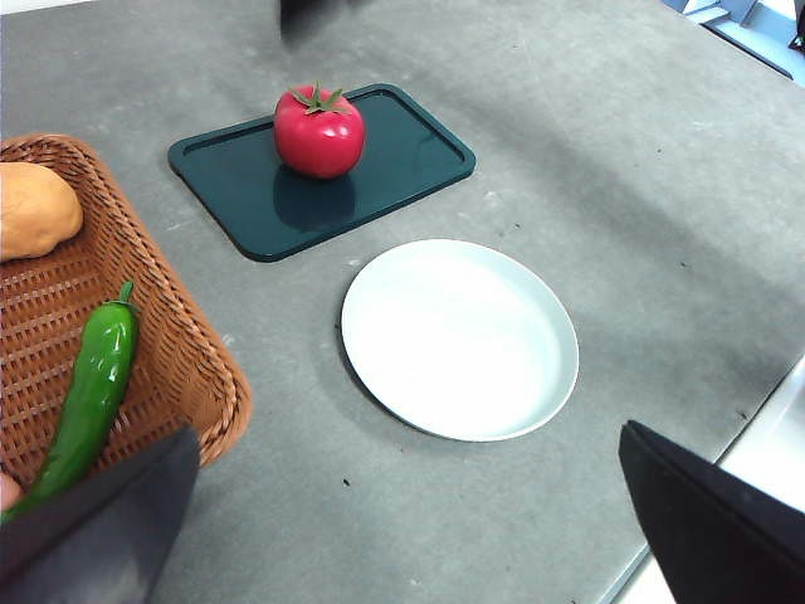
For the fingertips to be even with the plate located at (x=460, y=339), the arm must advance 31 cm.
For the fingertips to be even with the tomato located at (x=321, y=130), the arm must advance 41 cm.
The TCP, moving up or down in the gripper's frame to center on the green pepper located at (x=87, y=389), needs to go 9 cm down.
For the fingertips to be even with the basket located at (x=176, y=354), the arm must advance 22 cm.
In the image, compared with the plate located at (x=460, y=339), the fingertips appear lower.
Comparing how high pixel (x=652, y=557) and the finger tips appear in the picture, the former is lower.
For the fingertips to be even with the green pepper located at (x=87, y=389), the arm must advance 19 cm.
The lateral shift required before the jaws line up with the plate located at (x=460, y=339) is 4 cm right.
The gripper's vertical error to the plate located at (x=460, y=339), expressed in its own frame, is 12 cm down.
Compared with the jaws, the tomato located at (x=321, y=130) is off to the left.
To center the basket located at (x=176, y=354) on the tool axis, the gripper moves 15 cm left and 9 cm down.
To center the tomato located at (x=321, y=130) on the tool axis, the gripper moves 8 cm left and 4 cm up.
